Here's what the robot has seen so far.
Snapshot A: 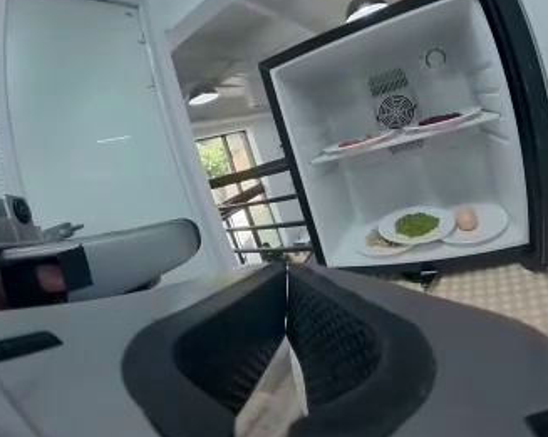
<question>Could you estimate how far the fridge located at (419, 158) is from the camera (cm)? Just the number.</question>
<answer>53.6</answer>
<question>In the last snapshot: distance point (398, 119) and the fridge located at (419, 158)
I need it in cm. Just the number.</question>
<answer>10.9</answer>
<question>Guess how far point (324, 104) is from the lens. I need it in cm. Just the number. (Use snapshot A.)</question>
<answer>57.7</answer>
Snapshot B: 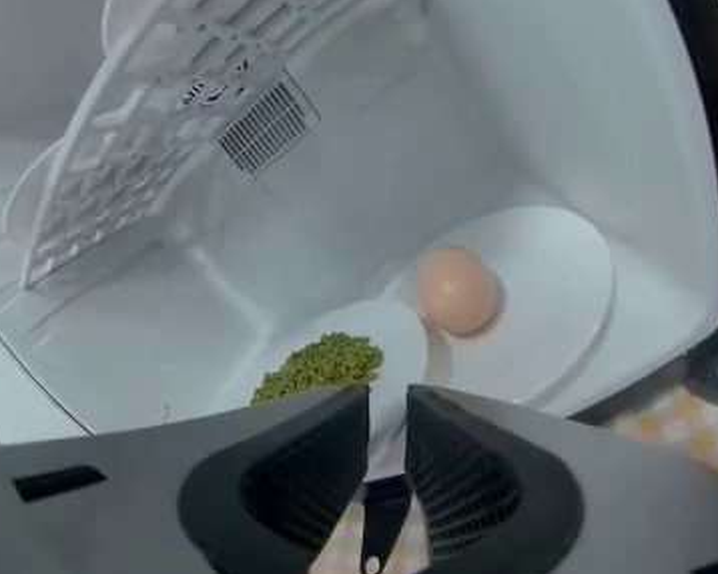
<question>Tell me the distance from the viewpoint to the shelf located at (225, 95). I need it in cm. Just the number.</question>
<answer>19.7</answer>
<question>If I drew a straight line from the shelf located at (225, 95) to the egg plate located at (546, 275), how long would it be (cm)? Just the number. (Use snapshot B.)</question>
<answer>25.0</answer>
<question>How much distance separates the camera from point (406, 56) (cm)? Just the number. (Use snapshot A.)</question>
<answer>44.1</answer>
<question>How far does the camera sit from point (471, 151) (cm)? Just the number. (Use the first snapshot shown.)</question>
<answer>46.6</answer>
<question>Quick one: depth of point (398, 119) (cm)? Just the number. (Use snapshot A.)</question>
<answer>50.8</answer>
